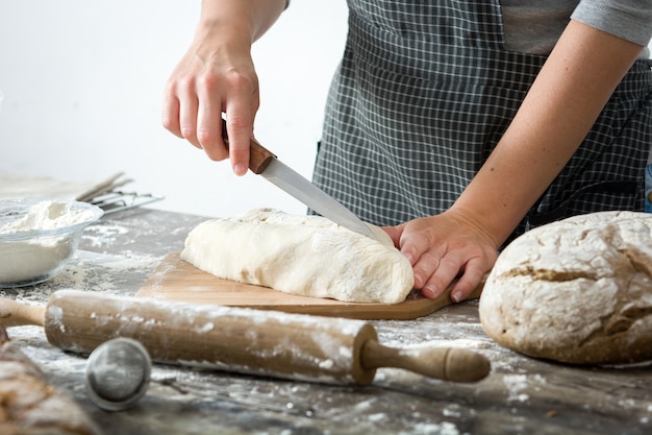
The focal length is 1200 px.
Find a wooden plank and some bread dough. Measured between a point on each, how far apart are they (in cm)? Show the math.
Wooden plank: pixel (273, 299), depth ≈ 125.5 cm
Bread dough: pixel (302, 257), depth ≈ 128.1 cm
Offset across the image ≈ 5.3 cm
Depth offset = 128.1 - 125.5 = 2.6 cm
Distance = √(offset across the image² + depth offset²) = √(5.3² + 2.6²) = 5.9 cm
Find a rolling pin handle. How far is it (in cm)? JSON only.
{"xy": [428, 361], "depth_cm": 99.9}
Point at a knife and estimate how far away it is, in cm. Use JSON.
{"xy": [300, 187], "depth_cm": 130.6}
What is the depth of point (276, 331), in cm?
104.6
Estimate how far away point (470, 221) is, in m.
1.354
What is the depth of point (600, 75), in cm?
131.8
